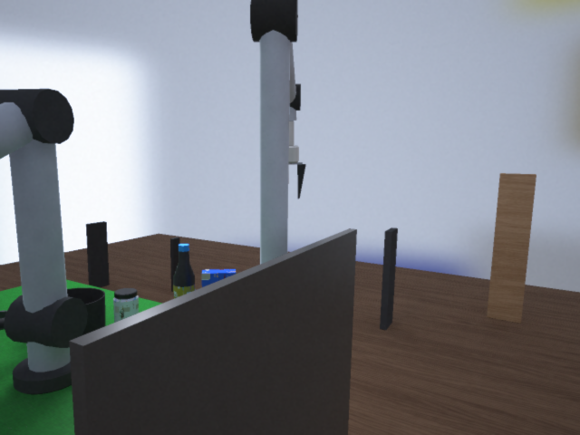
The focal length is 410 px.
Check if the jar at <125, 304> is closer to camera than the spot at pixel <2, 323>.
No.

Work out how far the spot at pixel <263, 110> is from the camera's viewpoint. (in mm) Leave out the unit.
828

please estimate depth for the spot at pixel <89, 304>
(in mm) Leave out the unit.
1069

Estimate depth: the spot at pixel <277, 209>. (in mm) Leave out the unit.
870

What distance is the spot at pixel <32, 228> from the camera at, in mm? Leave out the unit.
797

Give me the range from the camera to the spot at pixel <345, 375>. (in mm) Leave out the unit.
1033

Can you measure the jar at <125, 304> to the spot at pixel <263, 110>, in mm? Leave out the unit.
664

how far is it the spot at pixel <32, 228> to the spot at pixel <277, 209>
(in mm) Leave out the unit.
484

